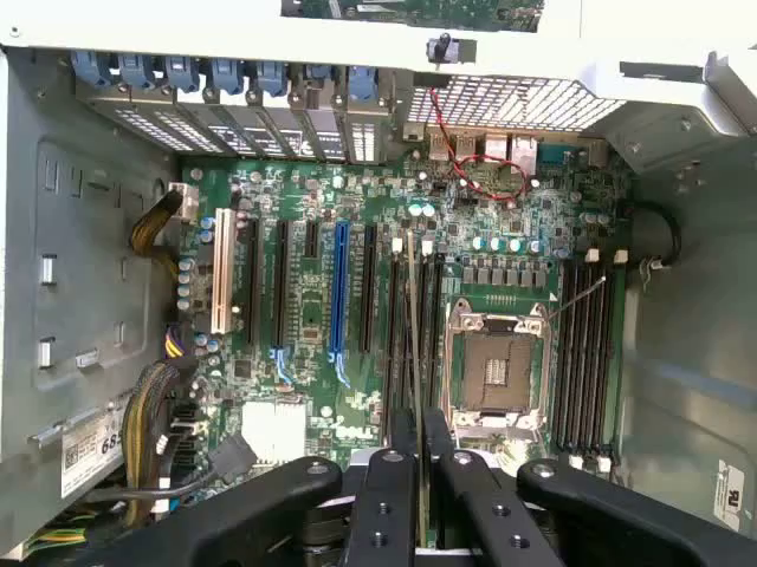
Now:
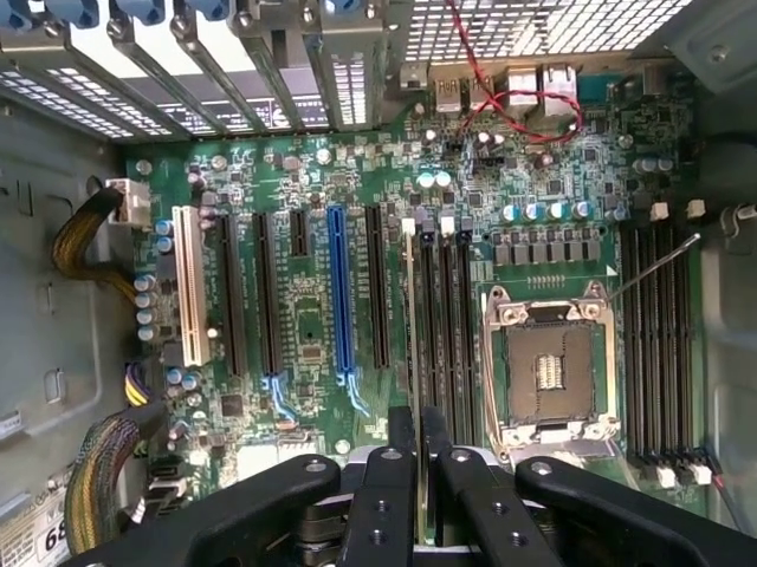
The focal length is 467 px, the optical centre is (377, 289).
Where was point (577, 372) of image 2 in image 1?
[518, 374]
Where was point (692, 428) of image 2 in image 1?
[603, 428]
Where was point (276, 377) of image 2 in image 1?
[281, 349]
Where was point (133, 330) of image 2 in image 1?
[171, 301]
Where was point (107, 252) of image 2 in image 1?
[161, 237]
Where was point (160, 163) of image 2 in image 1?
[209, 172]
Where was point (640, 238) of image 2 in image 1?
[579, 274]
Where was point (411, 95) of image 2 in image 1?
[411, 142]
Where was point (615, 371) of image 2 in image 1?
[548, 376]
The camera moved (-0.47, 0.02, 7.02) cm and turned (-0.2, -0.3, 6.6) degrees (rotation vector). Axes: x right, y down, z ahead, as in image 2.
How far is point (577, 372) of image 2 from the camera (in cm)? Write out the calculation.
Match in image 1: (518, 374)
Lens distortion: small
Without the rotation = (518, 374) rotated by (0.2, 0.3, -6.6) degrees = (529, 356)
Disparity in x = 529 - 577 = -48 px
Pixels from centre = 529 - 377 = 152 px
Depth = (focal length * move right - pixels from centre * move ahead) / disparity = (467 * (-0.47) - 152 * 7.02) / (-48) = (-219.49 - 1067.04) / (-48) = -1286.53 / (-48) = 26.8 cm
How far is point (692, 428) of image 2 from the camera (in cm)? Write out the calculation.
Match in image 1: (603, 428)
Lens distortion: small
Without the rotation = (603, 428) rotated by (0.2, 0.3, -6.6) degrees = (620, 400)
Disparity in x = 620 - 692 = -72 px
Pixels from centre = 620 - 377 = 243 px
Depth = (focal length * move right - pixels from centre * move ahead) / disparity = (467 * (-0.47) - 243 * 7.02) / (-72) = (-219.49 - 1705.86) / (-72) = -1925.35 / (-72) = 26.7 cm
